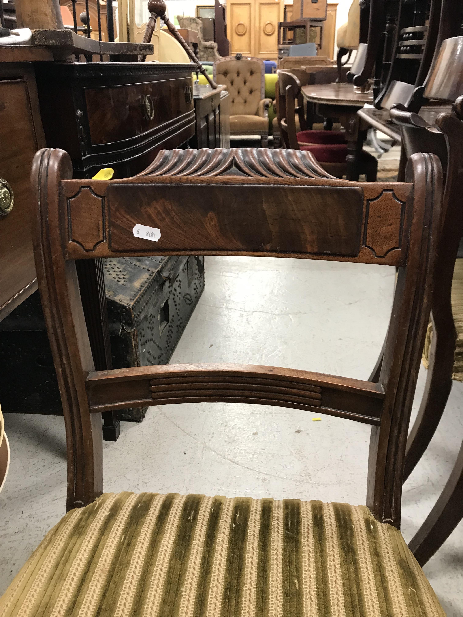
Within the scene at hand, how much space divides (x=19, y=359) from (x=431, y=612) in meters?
1.29

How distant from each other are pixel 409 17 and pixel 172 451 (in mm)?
1887

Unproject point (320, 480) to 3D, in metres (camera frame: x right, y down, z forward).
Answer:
(0.25, 0.49, 1.34)

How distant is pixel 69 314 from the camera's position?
631mm

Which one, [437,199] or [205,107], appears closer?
[437,199]

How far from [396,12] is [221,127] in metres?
1.47

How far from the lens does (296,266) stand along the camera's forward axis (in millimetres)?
2768

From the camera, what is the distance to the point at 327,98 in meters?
2.57

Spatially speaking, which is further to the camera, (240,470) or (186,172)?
(240,470)

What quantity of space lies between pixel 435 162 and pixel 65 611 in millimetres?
680

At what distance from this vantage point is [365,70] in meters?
2.25

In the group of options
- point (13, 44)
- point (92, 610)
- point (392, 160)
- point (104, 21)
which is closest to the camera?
point (92, 610)

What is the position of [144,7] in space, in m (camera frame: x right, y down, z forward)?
(-0.36, -1.24, 1.95)

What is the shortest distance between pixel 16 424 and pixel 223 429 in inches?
26.7

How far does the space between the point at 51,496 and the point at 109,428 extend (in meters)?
0.25

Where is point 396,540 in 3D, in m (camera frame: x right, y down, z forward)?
(0.23, 0.32, 0.64)

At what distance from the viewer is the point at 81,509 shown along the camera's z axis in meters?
0.69

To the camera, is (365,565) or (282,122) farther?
(282,122)

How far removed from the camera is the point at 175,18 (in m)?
8.25

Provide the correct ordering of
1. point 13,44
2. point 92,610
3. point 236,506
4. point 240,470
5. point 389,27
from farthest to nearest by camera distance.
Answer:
point 389,27 > point 240,470 > point 13,44 > point 236,506 > point 92,610

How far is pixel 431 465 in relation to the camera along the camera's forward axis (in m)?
1.41

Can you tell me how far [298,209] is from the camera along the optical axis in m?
0.60

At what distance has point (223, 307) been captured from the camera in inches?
90.0
